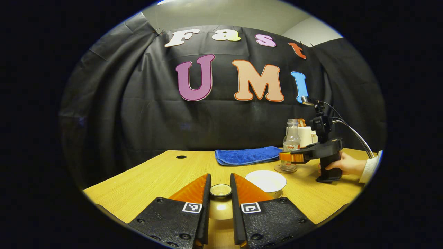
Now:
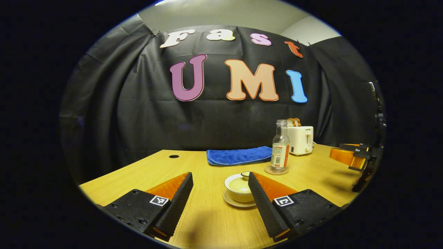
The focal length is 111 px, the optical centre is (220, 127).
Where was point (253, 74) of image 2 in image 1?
[259, 74]
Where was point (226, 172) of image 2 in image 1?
[238, 171]
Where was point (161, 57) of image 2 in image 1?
[166, 56]
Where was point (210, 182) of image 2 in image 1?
[224, 181]
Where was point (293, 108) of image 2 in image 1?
[297, 109]
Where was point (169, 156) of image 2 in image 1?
[176, 157]
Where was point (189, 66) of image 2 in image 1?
[196, 66]
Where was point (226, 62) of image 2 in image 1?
[233, 62]
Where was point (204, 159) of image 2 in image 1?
[213, 160]
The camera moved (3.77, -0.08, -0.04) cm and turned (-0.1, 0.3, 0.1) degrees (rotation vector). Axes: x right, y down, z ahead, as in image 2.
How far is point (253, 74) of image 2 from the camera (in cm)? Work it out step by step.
Match in image 1: (259, 74)
Lens distortion: too large to triangulate
Estimated depth ≈ 60.2 cm
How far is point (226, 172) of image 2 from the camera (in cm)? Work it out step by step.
Match in image 1: (238, 171)
Lens distortion: too large to triangulate
Estimated depth ≈ 34.3 cm
